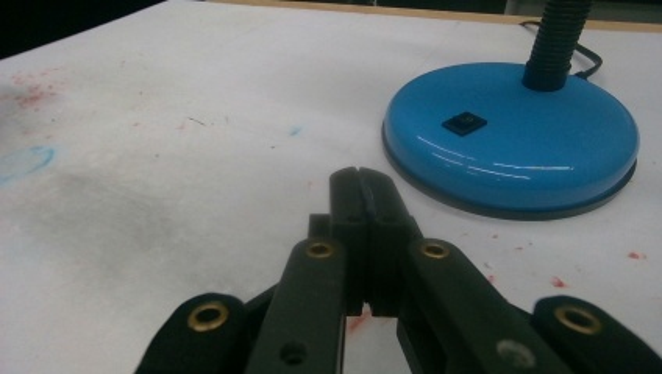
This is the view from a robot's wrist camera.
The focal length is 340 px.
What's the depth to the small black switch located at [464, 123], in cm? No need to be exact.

About 19 cm.

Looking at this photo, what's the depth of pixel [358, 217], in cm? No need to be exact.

About 8 cm.

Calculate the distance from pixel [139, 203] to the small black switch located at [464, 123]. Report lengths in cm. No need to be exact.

About 20 cm.

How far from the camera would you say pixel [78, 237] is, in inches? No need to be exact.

About 7 in.

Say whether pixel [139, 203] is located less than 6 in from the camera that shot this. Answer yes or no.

No.

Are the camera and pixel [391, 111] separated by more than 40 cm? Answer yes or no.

No.

